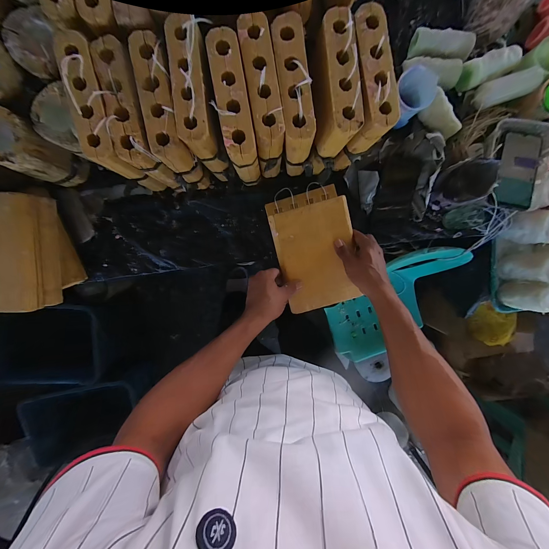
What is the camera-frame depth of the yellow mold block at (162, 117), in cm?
36.9
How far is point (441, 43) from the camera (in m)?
0.48
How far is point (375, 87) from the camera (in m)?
0.36
